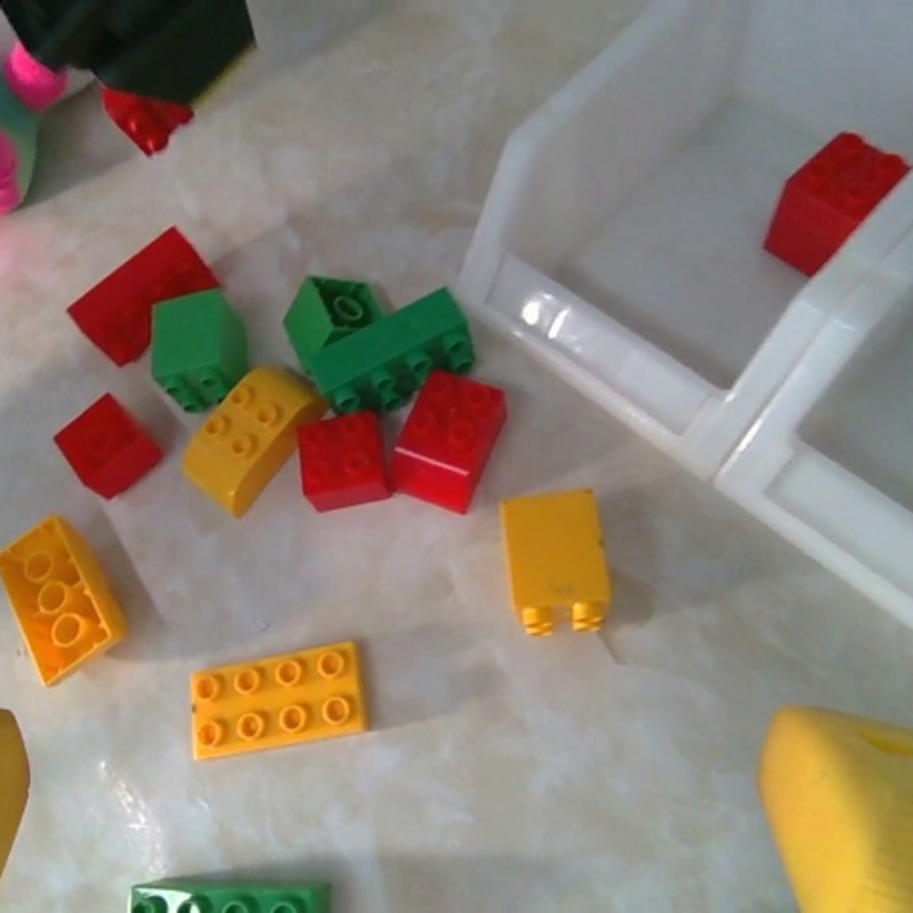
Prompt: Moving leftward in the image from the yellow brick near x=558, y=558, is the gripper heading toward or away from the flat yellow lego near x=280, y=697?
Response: Toward.

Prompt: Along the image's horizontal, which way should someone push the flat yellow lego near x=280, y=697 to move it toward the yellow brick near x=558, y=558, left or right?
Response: Right.

